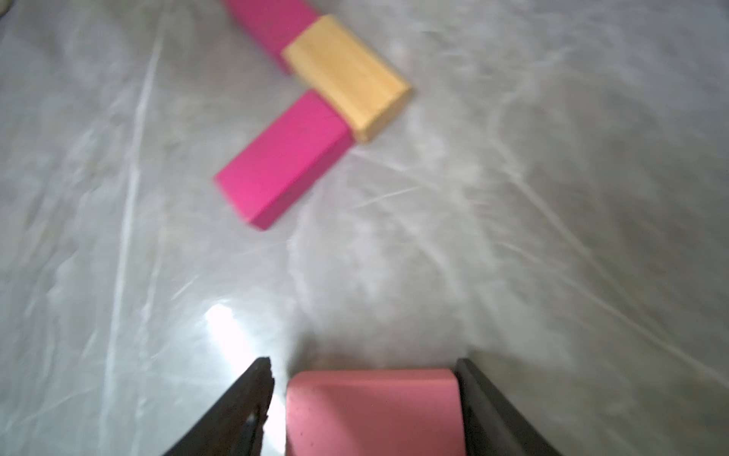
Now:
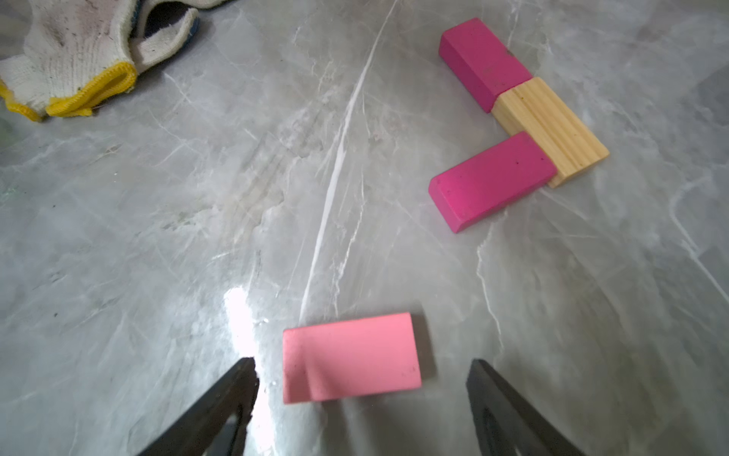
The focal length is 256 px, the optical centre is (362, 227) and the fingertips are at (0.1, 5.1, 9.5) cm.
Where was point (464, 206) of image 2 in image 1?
[250, 201]
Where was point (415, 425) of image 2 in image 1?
out of view
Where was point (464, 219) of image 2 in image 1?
[251, 217]
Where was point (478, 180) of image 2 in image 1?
[261, 165]
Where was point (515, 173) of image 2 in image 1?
[301, 144]
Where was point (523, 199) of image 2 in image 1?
[333, 168]
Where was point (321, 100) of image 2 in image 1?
[108, 113]
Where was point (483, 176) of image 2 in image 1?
[266, 158]
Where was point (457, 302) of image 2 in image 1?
[273, 312]
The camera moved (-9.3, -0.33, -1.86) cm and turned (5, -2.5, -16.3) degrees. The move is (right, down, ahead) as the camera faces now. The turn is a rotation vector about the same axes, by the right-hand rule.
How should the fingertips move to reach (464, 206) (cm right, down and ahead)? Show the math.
Same point in image 1: (250, 201)
Lens distortion: small
Corrected for the turn = (250, 201) rotated by (-5, 2.5, 16.3) degrees = (272, 195)
Disparity in x = 272 - 464 = -192 px
Pixels from centre = 272 - 362 = -90 px
Depth = (focal length · move right - pixels from centre · move ahead) / disparity = (256 · (-9.3) - (-90) · (-1.86)) / (-192) = (-2380.8 - 167.4) / (-192) = -2548.2 / (-192) = 13.3 cm
Right of the camera = (x - centre x) · depth / focal length = (464 - 362) · 13.3 / 256 = 5.3 cm
Down from the camera = (y - centre y) · depth / focal length = (206 - 227) · 13.3 / 256 = -1.1 cm
Offset = (right, down, depth) - fingertips = (5.3, -1.1, 13.3) - (0.1, 5.1, 9.5) = (5.2, -6.2, 3.8) cm
Between the fingers? no
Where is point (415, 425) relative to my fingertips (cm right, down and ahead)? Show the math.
Same point in image 1: out of view, so can't triangulate
Depth by eye ≈ 11.6 cm
Right of the camera ≈ 2.4 cm
Down from the camera ≈ 8.4 cm
Offset = (right, down, depth) - fingertips = (2.4, 8.4, 11.6) - (0.1, 5.1, 9.5) = (2.3, 3.3, 2.1) cm
Between the fingers? no
